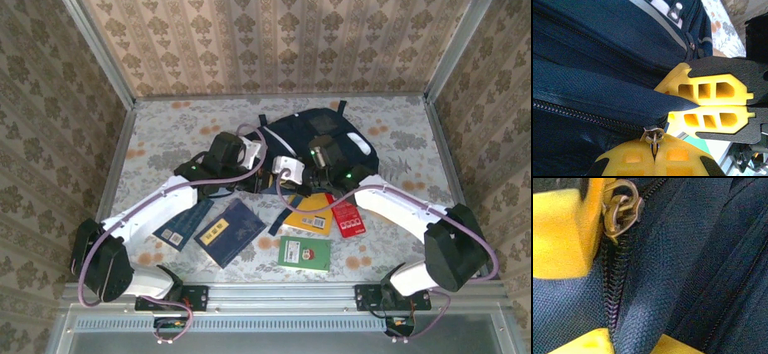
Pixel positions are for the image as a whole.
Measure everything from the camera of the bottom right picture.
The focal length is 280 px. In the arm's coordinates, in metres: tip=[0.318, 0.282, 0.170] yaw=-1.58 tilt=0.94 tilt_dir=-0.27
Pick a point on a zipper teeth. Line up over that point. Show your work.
Zipper teeth: pixel (612, 280)
Where the gripper would land: (621, 343)
Gap right in the picture ≈ -0.009 m
Gap up in the picture ≈ 0.017 m
Picture right, in the arm's axes = (cos(yaw), sin(yaw)) = (cos(-1.58), sin(-1.58)) = (-0.009, -1.000)
Picture up, in the arm's axes = (-sin(yaw), cos(yaw)) = (1.000, -0.009)
Move = gap right × picture right + gap up × picture up = -0.009 × (-0.009, -1.000) + 0.017 × (1.000, -0.009) = (0.017, 0.009) m
Target = tip + move = (0.318, 0.282) + (0.017, 0.009) = (0.335, 0.291) m
Length of the move = √(0.017² + 0.009²) = 0.019 m
Lined up before moving (within 0.02 m)? 0.019 < 0.02, so yes
